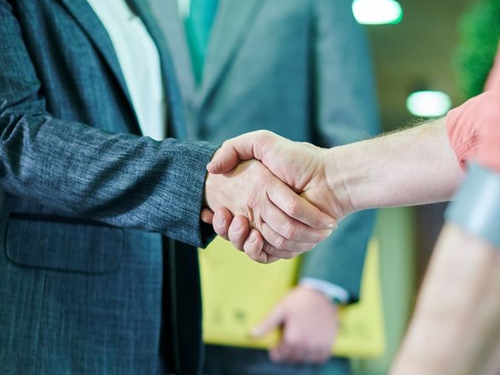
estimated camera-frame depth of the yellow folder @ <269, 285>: 159.4 cm.
